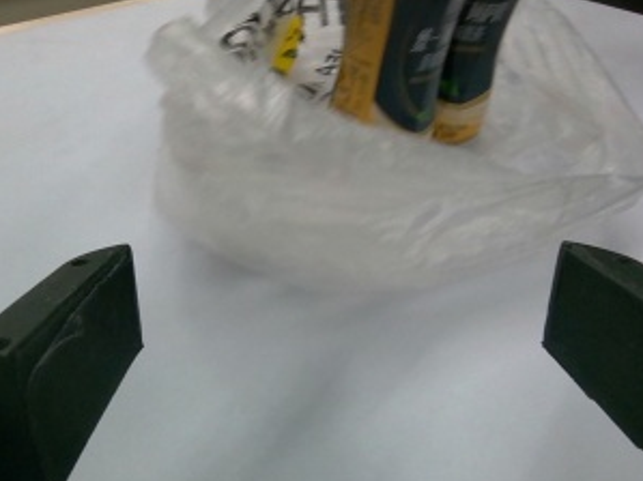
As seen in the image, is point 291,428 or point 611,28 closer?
point 291,428

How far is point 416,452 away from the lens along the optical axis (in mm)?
163

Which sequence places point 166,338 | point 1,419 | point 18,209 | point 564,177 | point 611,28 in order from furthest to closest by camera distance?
point 611,28 → point 564,177 → point 18,209 → point 166,338 → point 1,419

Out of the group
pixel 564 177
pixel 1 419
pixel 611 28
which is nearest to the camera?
pixel 1 419

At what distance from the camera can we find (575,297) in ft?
0.29

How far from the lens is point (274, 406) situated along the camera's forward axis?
0.552 ft

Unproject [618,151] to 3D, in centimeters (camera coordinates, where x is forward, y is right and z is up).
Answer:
(30.8, 19.0, 5.7)

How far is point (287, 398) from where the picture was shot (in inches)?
6.73

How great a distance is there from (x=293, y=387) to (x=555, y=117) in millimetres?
275

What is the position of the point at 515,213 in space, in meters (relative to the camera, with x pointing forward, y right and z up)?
(0.246, 0.100, 0.014)

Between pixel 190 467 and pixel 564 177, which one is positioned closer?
pixel 190 467

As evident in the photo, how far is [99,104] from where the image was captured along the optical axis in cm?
30.0

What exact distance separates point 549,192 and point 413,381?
5.64 inches

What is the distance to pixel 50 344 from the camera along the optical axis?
6.5 centimetres

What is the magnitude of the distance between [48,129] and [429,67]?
225mm

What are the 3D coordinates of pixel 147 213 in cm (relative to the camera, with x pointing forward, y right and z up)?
(23.2, -8.9, 1.4)

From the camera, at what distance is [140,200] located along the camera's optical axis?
0.24 meters

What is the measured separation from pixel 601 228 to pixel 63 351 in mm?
263

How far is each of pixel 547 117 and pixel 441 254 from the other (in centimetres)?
17.5

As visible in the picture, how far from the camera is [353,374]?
180mm

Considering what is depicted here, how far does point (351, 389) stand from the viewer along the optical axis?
0.18 meters

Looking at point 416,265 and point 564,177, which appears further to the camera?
point 564,177

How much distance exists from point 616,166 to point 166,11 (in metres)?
0.38
